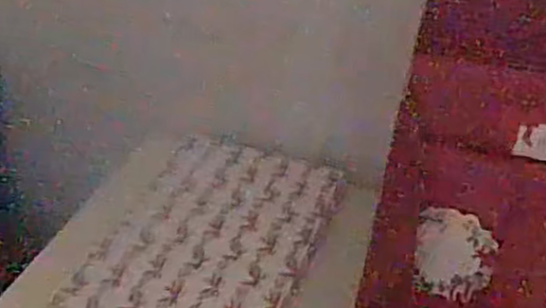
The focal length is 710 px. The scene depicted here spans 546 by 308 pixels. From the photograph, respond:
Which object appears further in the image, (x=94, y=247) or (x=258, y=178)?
(x=258, y=178)

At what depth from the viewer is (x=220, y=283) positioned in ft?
1.951

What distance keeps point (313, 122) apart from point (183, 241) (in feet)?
0.633

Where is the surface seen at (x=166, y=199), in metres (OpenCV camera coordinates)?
(-0.102, 0.043, 0.677)

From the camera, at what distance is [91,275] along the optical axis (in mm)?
595

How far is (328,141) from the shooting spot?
0.734m

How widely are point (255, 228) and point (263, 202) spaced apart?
0.038 meters

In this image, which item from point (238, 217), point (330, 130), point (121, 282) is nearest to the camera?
point (121, 282)

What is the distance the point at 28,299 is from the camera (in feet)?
1.833

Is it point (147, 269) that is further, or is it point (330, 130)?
point (330, 130)

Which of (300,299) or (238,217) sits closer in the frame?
(300,299)

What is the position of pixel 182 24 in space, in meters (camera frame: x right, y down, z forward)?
(-0.092, -0.131, 0.715)

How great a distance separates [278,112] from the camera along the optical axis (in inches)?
29.15

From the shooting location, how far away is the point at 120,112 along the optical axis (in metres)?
0.715

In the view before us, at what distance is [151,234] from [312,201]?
0.518 ft

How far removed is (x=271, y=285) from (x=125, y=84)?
26.0 cm

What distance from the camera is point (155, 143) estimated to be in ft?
2.400

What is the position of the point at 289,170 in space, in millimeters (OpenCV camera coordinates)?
(16, 16, 720)

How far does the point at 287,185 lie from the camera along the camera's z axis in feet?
2.312

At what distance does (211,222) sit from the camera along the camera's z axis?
656mm

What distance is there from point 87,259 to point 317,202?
0.221 m

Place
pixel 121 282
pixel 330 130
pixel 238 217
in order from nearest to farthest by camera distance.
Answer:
pixel 121 282, pixel 238 217, pixel 330 130

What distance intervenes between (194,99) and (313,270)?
231 mm
